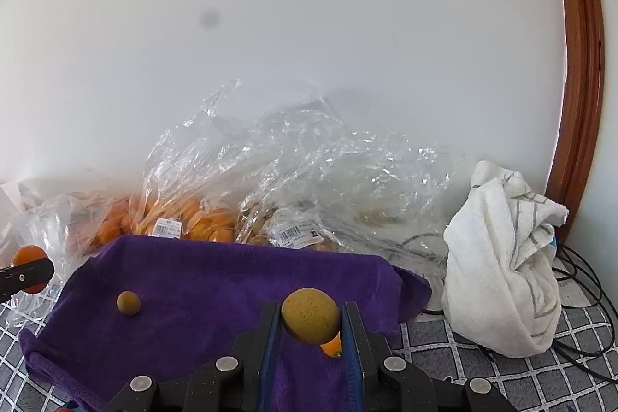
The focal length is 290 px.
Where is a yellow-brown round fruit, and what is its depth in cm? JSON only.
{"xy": [311, 314], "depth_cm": 11.0}
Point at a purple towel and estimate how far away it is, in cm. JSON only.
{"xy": [212, 282], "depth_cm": 29.7}
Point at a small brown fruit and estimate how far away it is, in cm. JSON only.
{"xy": [129, 303], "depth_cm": 24.4}
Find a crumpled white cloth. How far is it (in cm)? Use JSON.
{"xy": [505, 278], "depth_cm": 19.6}
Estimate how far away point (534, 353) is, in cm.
17.8
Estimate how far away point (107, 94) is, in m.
0.335
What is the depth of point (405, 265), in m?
0.306
